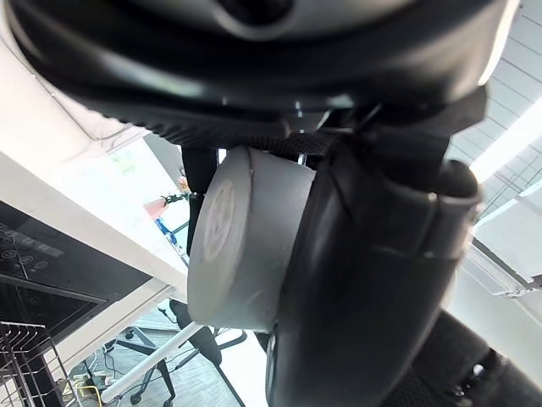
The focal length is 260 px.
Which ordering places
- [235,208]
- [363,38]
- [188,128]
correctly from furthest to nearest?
[235,208], [188,128], [363,38]

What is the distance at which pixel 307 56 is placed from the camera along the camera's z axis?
44 mm

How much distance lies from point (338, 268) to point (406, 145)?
29 mm

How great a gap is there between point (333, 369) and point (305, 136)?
7.3 centimetres

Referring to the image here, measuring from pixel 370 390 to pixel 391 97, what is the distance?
0.216 ft

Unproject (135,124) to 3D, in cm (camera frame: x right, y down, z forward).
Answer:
(-3.5, -2.1, 6.2)

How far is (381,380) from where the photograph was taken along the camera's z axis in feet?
0.200

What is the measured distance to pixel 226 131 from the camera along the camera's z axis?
0.199 ft

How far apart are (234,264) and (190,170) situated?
0.244ft

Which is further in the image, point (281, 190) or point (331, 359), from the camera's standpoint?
point (281, 190)

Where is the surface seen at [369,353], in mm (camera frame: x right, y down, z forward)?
(20, 32, 59)

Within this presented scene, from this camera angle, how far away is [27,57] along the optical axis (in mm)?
50

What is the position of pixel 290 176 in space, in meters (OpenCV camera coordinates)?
(0.002, -0.013, 0.092)

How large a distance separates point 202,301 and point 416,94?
91 mm

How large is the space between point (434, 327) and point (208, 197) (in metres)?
0.094

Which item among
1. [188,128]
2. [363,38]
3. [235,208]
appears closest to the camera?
[363,38]

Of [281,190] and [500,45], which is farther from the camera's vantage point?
[281,190]

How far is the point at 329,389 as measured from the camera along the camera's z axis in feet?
0.210

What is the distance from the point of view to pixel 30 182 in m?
0.252

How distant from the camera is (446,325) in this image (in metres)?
0.075

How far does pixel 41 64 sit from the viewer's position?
0.050 m

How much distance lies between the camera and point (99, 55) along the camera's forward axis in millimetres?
45

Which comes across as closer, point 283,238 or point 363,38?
point 363,38
